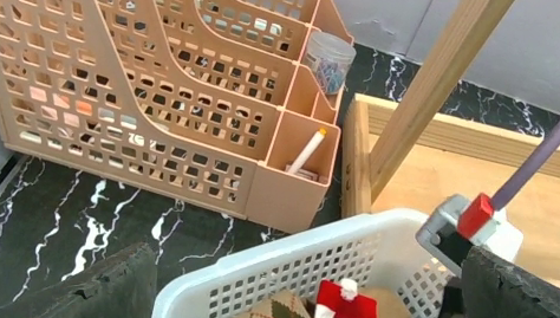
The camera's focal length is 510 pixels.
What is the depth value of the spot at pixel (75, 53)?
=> I'd say 42.7 centimeters.
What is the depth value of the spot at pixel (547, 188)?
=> I'd say 66.5 centimeters.
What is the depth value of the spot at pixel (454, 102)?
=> I'd say 75.6 centimeters.
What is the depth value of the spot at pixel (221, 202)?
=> I'd say 52.3 centimeters.
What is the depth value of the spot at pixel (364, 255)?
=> I'd say 45.2 centimeters.
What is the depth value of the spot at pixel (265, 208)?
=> I'd say 51.3 centimeters.
